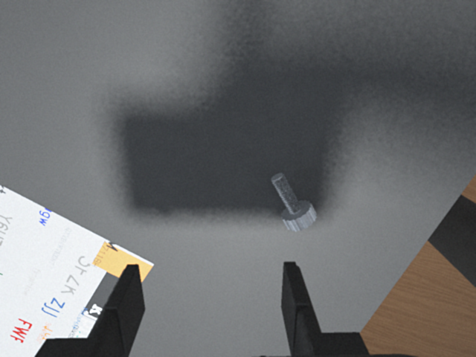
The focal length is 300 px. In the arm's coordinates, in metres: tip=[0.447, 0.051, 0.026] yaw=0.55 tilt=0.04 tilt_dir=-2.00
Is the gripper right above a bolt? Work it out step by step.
Bolt: pixel (294, 210)
Where the gripper would land: (221, 221)
Offset right in the picture ≈ 0.043 m
Offset up in the picture ≈ 0.015 m
Picture right, in the arm's axes = (cos(yaw), sin(yaw)) = (cos(0.55), sin(0.55)) = (0.853, 0.523)
Picture up, in the arm's axes = (-sin(yaw), cos(yaw)) = (-0.523, 0.853)
Move = offset right * picture right + offset up * picture up = 0.043 * (0.853, 0.523) + 0.015 * (-0.523, 0.853) = (0.029, 0.035) m
New position = tip + move = (0.447, 0.051) + (0.029, 0.035) = (0.476, 0.086) m
Distance to move = sqrt(0.029^2 + 0.035^2) = 0.045 m
Lined up (within 0.02 m)? 0.045 >= 0.02, so no
